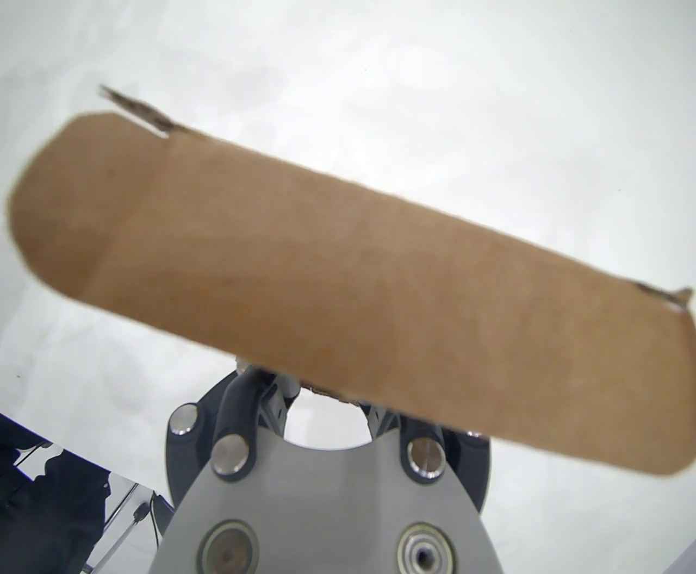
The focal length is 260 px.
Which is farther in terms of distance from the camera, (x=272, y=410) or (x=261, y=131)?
(x=261, y=131)

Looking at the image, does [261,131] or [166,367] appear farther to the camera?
[166,367]

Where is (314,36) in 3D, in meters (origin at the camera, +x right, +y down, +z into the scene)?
(-0.012, -0.159, 0.162)

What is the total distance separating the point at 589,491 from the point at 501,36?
0.389 metres

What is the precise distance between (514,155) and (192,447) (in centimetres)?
22.7

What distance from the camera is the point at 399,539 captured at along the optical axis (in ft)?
0.155

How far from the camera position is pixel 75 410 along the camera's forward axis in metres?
0.244

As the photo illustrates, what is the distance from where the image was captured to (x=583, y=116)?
157mm

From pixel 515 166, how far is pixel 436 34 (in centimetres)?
10.0

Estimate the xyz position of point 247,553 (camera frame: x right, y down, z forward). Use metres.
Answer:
(-0.016, 0.051, 0.046)

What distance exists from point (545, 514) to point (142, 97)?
49.8 centimetres

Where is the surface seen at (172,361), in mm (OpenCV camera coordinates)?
(-137, 69, 221)

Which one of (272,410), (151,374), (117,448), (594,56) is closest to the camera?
(272,410)

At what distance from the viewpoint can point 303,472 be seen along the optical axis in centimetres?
5.6

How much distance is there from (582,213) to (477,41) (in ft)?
0.447

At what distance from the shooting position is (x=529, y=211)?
0.173m

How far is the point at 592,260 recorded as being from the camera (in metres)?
0.176

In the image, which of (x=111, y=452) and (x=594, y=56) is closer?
(x=594, y=56)

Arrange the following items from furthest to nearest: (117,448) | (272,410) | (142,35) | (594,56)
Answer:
(117,448)
(142,35)
(594,56)
(272,410)

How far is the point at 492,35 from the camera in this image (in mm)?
153

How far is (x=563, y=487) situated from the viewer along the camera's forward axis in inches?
8.57

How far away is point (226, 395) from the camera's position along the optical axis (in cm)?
7.0

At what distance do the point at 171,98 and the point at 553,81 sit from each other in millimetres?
261
